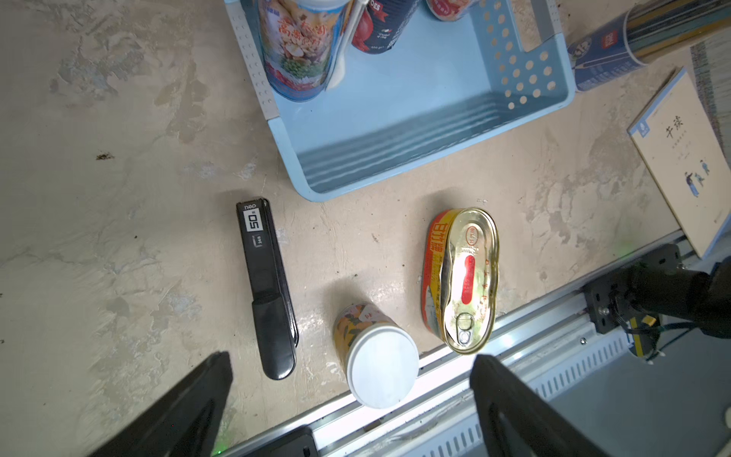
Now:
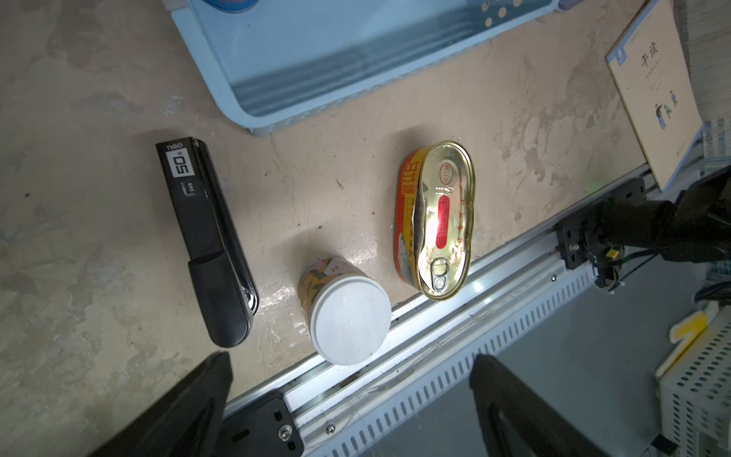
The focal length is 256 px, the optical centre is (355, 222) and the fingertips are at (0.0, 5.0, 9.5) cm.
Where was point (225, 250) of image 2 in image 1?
[281, 293]
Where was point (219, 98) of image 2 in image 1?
[294, 179]
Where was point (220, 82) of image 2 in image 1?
[296, 168]
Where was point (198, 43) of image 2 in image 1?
[283, 140]
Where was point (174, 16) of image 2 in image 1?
[270, 122]
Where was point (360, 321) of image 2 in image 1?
[390, 368]
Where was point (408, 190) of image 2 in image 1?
[436, 248]
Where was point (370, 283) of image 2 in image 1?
[401, 333]
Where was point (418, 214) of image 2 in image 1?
[445, 271]
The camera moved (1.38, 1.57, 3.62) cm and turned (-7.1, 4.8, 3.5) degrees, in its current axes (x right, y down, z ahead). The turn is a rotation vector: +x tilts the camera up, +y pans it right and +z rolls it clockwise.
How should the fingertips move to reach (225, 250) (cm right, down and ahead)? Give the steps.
Match in image 1: (281, 293)
Lens distortion: small
Corrected for the turn = (281, 293) rotated by (7.1, -4.8, -3.5) degrees = (263, 266)
Parallax in x = 263 - 225 = 38 px
Pixels from centre = 263 - 355 = -92 px
Depth = (focal length * move right - pixels from centre * move ahead) / parallax = (256 * 1.38 - (-92) * 3.62) / 38 = (353.28 - (-333.04)) / 38 = 686.32 / 38 = 18.1 cm
Right of the camera = (x - centre x) * depth / focal length = (225 - 355) * 18.1 / 256 = -9.2 cm
Down from the camera = (y - centre y) * depth / focal length = (250 - 222) * 18.1 / 256 = 2.0 cm
From the fingertips = (right, down, depth) - fingertips = (-9.2, 2.0, 18.1) - (0.0, 5.0, 9.5) = (-9.2, -3.0, 8.6) cm
Would closing now pinch that exact spot? no
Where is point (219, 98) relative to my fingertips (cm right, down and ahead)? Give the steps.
Match in image 1: (294, 179)
Lens distortion: small, but non-square pixels can throw off triangulation
Estimated depth: about 14.0 cm
Right of the camera: about -7.4 cm
Down from the camera: about -6.3 cm
From the fingertips = (right, down, depth) - fingertips = (-7.4, -6.3, 14.0) - (0.0, 5.0, 9.5) = (-7.4, -11.3, 4.5) cm
Would closing now pinch that exact spot? no
